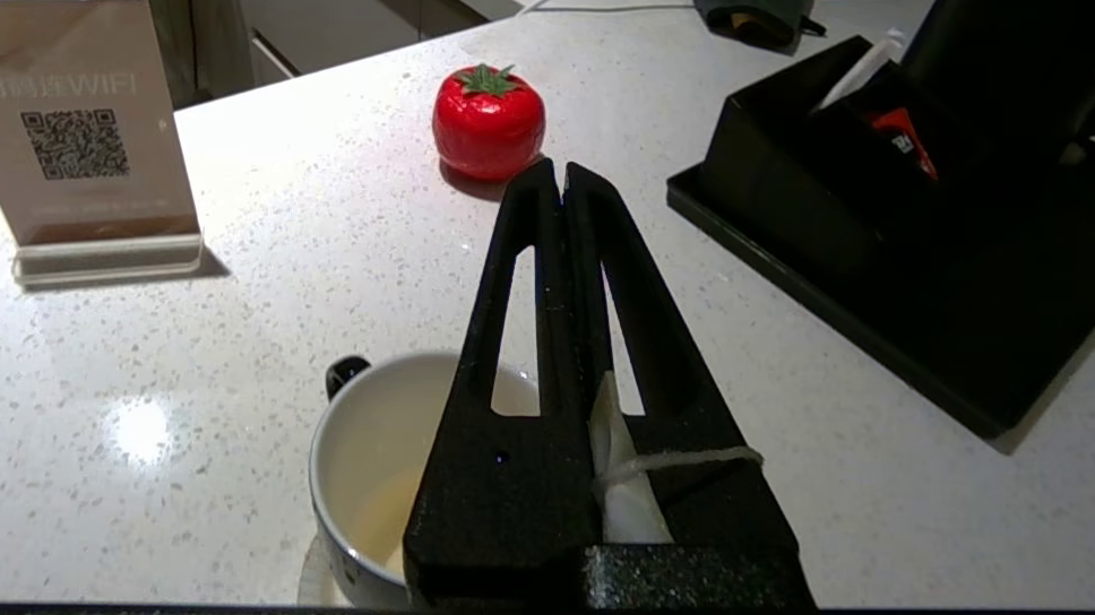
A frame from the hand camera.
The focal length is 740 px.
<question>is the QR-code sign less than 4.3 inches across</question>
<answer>Yes</answer>
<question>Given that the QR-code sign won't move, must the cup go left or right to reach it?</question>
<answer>Left</answer>
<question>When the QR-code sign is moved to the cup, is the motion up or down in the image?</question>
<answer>Down</answer>
